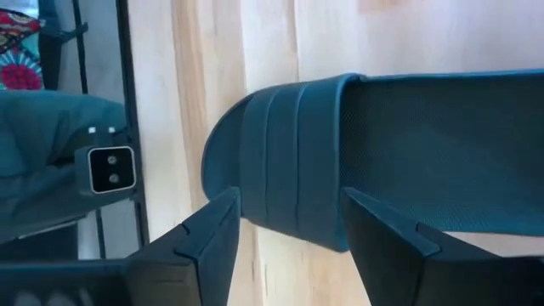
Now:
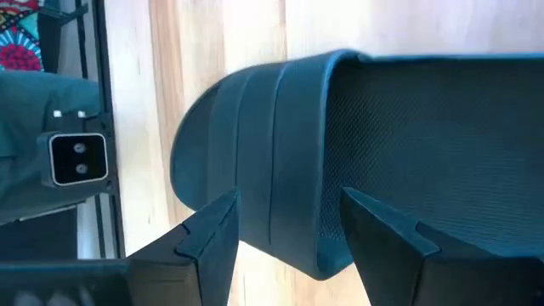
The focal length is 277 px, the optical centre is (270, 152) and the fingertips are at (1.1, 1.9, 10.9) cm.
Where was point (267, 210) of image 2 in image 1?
[294, 204]
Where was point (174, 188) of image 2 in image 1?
[205, 191]
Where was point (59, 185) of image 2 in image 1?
[96, 193]
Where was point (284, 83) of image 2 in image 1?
[304, 100]
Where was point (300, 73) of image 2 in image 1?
[317, 92]
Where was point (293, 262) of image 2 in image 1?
[318, 241]
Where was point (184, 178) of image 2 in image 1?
[216, 181]
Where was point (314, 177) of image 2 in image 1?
[332, 175]
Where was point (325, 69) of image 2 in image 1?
[336, 89]
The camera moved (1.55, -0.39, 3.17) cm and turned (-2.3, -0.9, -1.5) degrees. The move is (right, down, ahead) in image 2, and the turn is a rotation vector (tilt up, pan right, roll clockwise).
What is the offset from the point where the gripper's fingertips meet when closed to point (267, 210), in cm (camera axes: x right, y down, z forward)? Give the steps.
In image 1: (294, 204)
Lens distortion: small
Without the rotation = (294, 204) rotated by (2.3, 0.9, 1.5) degrees = (297, 193)
Disparity in x = 297 - 267 = 30 px
Pixels from centre = 297 - 270 = 27 px
Depth = (focal length * move right - pixels from centre * move ahead) / disparity = (277 * 1.55 - 27 * 3.17) / 30 = (429.35 - 85.59) / 30 = 343.76 / 30 = 11.5 cm
Right of the camera = (x - centre x) * depth / focal length = (267 - 270) * 11.5 / 277 = -0.1 cm
Down from the camera = (y - centre y) * depth / focal length = (210 - 152) * 11.5 / 277 = 2.4 cm
Offset = (right, down, depth) - fingertips = (-0.1, 2.4, 11.5) - (1.1, 1.9, 10.9) = (-1.2, 0.5, 0.6) cm
Would closing now pinch that exact spot? yes
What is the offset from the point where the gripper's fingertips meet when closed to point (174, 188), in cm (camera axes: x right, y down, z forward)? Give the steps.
In image 1: (205, 191)
Lens distortion: small
Without the rotation = (205, 191) rotated by (2.3, 0.9, 1.5) degrees = (209, 178)
Disparity in x = 209 - 174 = 35 px
Pixels from centre = 209 - 270 = -61 px
Depth = (focal length * move right - pixels from centre * move ahead) / disparity = (277 * 1.55 - (-61) * 3.17) / 35 = (429.35 - (-193.37)) / 35 = 622.72 / 35 = 17.8 cm
Right of the camera = (x - centre x) * depth / focal length = (174 - 270) * 17.8 / 277 = -6.2 cm
Down from the camera = (y - centre y) * depth / focal length = (188 - 152) * 17.8 / 277 = 2.3 cm
Offset = (right, down, depth) - fingertips = (-6.2, 2.3, 17.8) - (1.1, 1.9, 10.9) = (-7.3, 0.4, 6.9) cm
Would closing now pinch that exact spot? no
